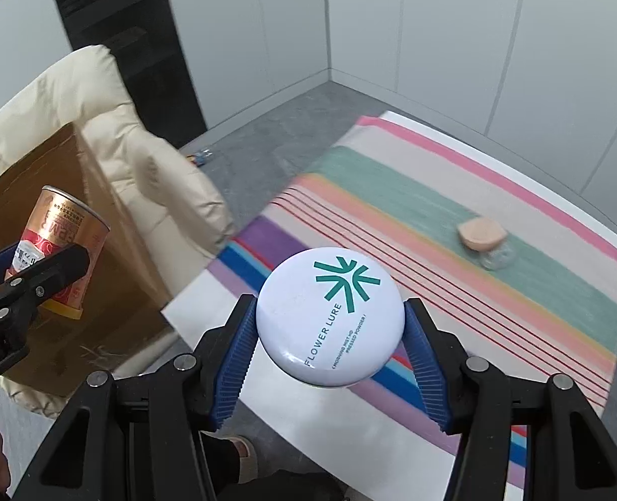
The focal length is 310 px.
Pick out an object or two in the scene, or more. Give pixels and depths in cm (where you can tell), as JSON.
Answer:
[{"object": "cream padded chair", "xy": [135, 158], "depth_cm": 48.9}, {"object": "peach sponge", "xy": [480, 233], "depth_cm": 35.9}, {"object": "clear lid", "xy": [497, 258]}, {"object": "striped cloth", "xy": [503, 299], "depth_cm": 33.6}, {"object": "round white compact", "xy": [329, 314], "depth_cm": 11.0}, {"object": "box", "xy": [125, 304], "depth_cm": 32.3}]

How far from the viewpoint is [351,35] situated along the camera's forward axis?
1199 millimetres

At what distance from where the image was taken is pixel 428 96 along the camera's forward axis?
1.139 meters

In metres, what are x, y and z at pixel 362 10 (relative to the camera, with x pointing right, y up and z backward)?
(0.221, 1.047, -1.045)

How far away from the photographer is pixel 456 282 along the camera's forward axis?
358mm

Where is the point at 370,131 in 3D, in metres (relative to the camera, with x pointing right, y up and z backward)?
(0.112, 0.218, -0.531)

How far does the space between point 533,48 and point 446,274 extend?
923 millimetres

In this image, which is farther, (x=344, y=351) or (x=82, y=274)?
(x=82, y=274)

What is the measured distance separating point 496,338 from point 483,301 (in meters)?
0.052

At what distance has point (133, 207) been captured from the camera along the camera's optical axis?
539 millimetres

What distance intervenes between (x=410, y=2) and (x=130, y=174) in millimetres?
1140

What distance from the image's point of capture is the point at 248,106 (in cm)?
129.6

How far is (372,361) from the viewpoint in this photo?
101 mm

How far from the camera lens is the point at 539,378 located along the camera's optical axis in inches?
10.73

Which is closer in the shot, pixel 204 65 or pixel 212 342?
pixel 212 342

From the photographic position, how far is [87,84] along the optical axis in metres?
0.451

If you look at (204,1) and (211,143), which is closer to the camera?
(204,1)

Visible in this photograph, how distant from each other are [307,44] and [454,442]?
1571 mm
